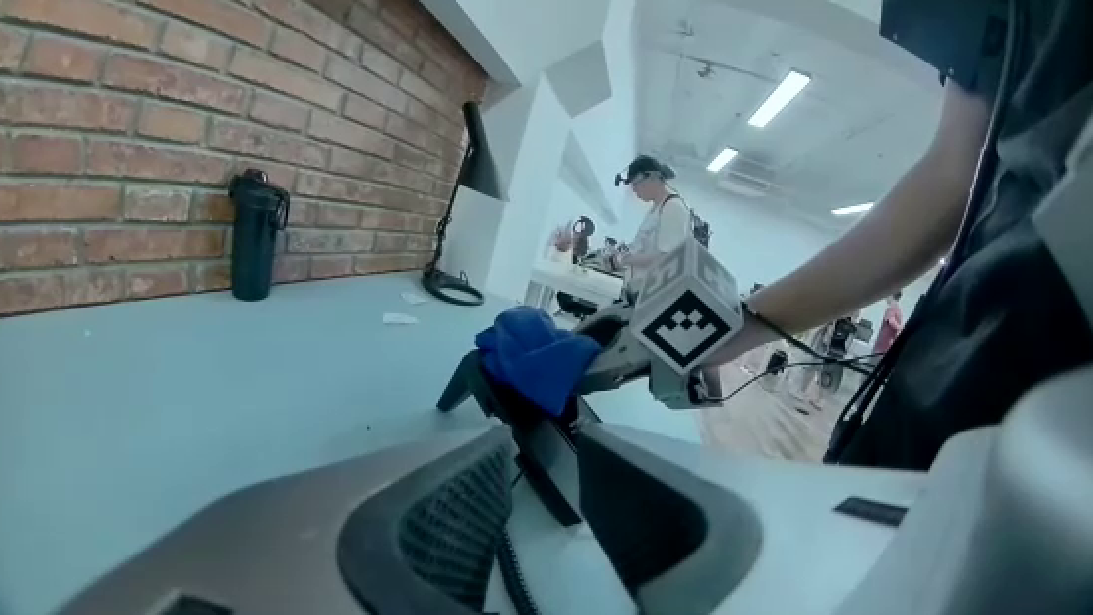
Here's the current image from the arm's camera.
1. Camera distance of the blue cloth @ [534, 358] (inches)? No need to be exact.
12 inches
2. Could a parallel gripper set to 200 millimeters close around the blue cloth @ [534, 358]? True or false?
true
